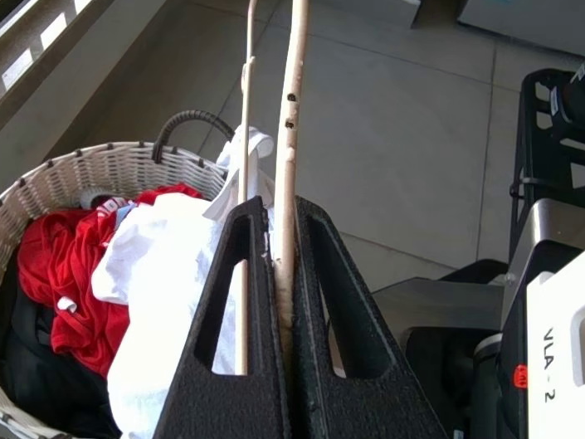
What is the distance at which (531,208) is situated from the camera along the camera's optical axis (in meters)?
0.561

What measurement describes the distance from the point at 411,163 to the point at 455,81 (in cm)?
32.4

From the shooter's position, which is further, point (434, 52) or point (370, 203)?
point (434, 52)

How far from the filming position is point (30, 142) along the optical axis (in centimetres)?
91.2

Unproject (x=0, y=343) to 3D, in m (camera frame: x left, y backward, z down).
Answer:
(0.326, -0.561, 0.139)

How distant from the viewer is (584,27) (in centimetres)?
143.4

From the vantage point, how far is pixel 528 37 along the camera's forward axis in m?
1.503

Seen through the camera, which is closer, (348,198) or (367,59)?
(348,198)

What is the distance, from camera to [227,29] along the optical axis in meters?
1.413

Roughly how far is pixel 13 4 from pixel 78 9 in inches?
4.36

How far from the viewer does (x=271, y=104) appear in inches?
50.96

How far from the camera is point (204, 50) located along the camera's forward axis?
1350 millimetres

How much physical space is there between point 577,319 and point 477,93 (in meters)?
1.062

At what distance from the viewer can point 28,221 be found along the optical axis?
66.6cm

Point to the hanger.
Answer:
(287, 99)

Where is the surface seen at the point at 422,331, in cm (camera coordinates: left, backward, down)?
(-16.3, -70.7, 14.4)

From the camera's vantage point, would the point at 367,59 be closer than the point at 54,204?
No

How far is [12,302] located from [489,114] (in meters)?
1.155
